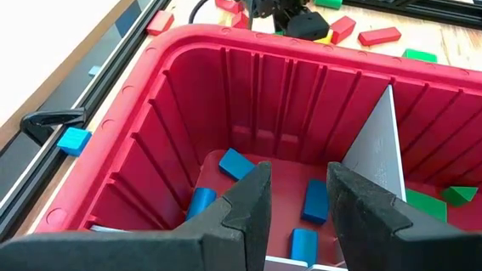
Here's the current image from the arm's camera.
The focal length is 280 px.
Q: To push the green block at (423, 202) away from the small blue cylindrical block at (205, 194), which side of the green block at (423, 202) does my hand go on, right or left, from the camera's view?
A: Left
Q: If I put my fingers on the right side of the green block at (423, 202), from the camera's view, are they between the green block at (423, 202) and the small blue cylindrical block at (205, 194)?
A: No
